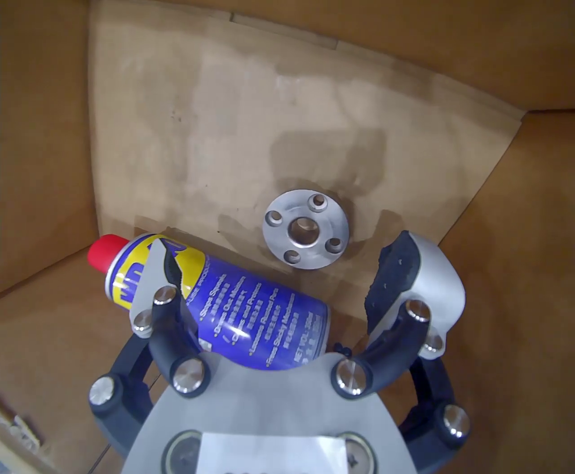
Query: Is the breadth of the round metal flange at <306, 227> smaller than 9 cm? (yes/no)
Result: yes
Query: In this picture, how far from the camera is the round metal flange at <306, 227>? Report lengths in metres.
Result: 0.14 m
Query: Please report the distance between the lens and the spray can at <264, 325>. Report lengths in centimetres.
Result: 14 cm
